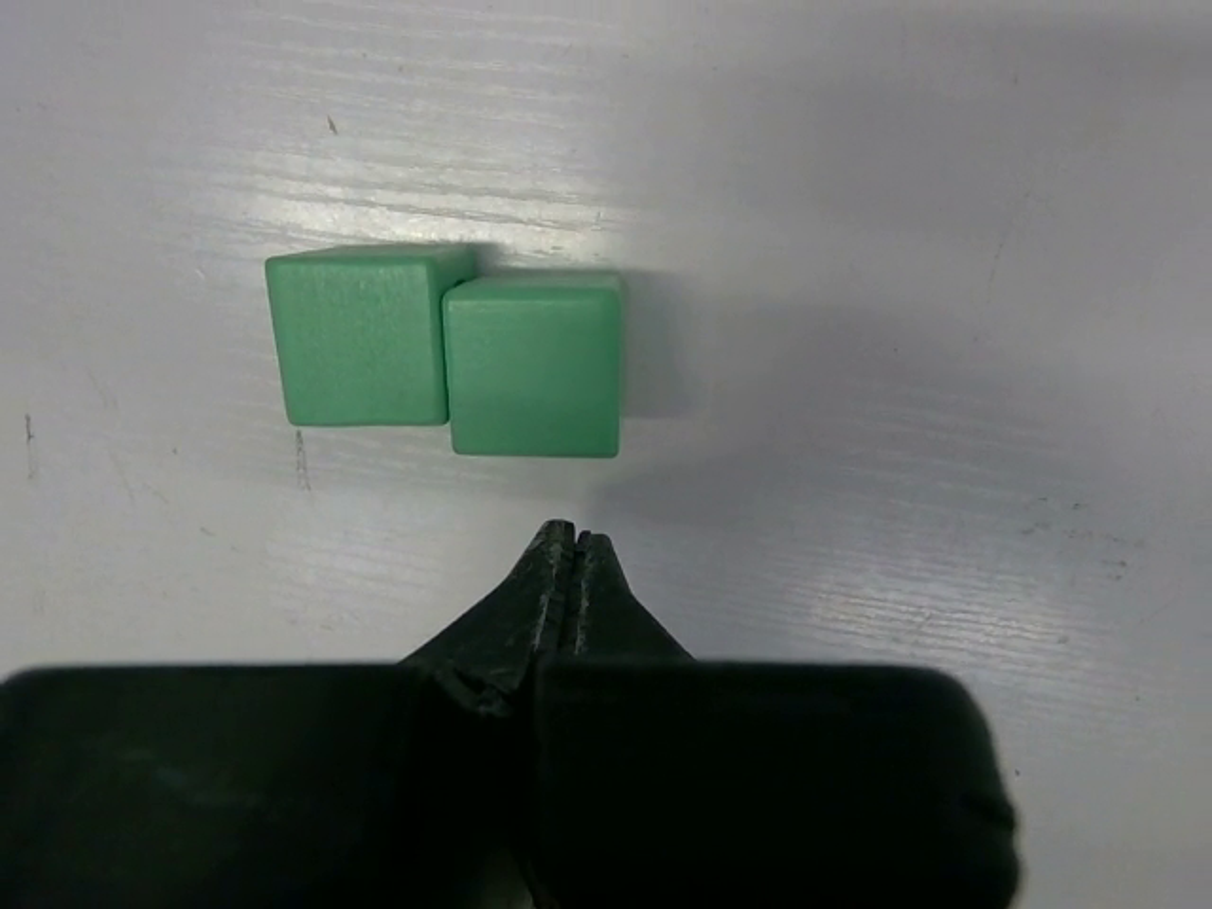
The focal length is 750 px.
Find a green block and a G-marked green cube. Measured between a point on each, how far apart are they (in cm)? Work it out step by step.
Green block: at (533, 339), depth ≈ 12.4 cm
G-marked green cube: at (355, 311), depth ≈ 12.5 cm
Offset in the image plane ≈ 3.0 cm
Depth offset = 12.5 - 12.4 = 0.1 cm
Total distance = sqrt(offset in the image plane^2 + depth offset^2) = sqrt(3.0^2 + 0.1^2) = 3.0 cm
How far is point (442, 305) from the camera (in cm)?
12.4
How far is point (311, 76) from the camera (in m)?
0.141
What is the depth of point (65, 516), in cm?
17.6
